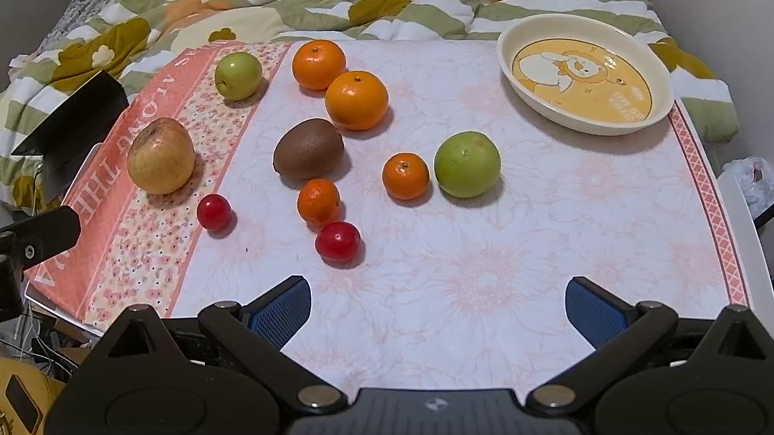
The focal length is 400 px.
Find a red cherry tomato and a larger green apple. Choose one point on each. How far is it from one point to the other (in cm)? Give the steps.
Red cherry tomato: pixel (337, 242), depth ≈ 27.6 cm
Larger green apple: pixel (467, 165), depth ≈ 29.9 cm
Offset across the image ≈ 10.8 cm
Depth offset = 29.9 − 27.6 = 2.3 cm
Straight-line distance = √(offset across the image² + depth offset²) = √(10.8² + 2.3²) = 11.0 cm
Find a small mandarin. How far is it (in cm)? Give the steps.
Location: (406, 176)
Edges: (401, 152), (409, 201)
Size in pixels = √((409 − 401)² + (201 − 152)²) = 50 px
Actual size ≈ 3.8 cm
Distance = focal length × actual size ÷ size in pixels = 400 × 3.8 ÷ 50 = 30.4 cm
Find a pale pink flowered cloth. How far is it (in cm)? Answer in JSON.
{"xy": [510, 242], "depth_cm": 30.2}
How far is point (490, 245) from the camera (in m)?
0.301
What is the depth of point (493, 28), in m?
0.827
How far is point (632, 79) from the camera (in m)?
0.415
